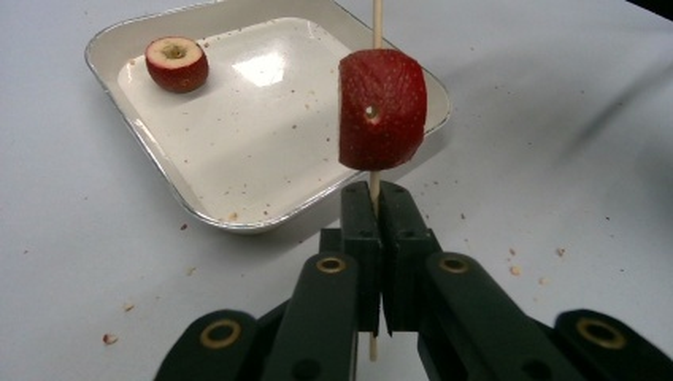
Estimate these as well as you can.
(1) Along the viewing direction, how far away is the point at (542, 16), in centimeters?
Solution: The camera is 31.1 cm from the point at (542, 16).
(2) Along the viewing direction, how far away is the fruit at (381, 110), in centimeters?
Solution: The camera is 7.9 cm from the fruit at (381, 110).
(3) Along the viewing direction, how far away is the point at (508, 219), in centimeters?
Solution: The camera is 16.8 cm from the point at (508, 219).
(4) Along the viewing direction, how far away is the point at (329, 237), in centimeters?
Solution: The camera is 8.7 cm from the point at (329, 237).
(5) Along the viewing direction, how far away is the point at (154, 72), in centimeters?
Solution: The camera is 16.8 cm from the point at (154, 72).
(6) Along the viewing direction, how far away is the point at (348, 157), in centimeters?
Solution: The camera is 8.7 cm from the point at (348, 157).
